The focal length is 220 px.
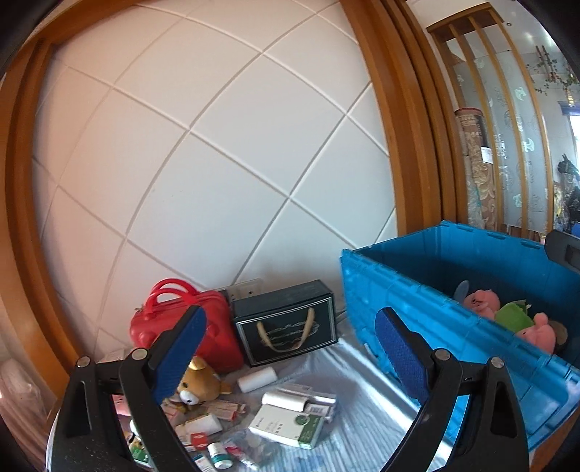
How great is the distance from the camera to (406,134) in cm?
71.9

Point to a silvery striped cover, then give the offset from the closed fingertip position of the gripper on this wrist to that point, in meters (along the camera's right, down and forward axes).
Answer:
(363,428), offset (0.155, 0.344, 0.196)

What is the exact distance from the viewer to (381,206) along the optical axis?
0.876 m

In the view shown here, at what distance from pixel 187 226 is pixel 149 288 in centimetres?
26.9

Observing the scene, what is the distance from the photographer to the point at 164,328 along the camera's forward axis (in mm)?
466

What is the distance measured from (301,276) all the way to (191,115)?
70.7cm

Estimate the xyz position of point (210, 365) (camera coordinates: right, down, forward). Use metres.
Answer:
(-0.209, 0.318, 0.510)

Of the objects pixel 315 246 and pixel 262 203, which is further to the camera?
pixel 315 246

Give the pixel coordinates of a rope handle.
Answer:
(310,322)

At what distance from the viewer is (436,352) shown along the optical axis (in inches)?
2.59

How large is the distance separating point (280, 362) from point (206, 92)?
0.904 meters

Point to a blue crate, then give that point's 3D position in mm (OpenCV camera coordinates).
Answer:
(428, 305), at (197, 84, 262)

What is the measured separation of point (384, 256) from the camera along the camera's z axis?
1.811ft

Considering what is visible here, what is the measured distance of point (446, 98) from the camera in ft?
2.310

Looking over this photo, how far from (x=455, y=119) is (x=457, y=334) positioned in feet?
3.670

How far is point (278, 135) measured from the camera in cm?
70.4

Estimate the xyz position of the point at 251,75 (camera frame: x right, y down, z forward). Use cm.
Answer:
(-13.4, -61.2, 62.3)

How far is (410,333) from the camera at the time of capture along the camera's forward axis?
0.081m

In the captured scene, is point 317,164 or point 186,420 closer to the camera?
point 186,420

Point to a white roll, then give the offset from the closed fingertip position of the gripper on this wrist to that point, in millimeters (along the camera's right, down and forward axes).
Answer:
(257, 378), offset (-77, 302, 364)

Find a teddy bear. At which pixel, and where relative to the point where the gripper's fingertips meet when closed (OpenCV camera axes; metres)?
[199,385], offset (-0.200, 0.281, 0.274)

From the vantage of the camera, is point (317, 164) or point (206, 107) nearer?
point (206, 107)

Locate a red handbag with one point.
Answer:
[214,327]
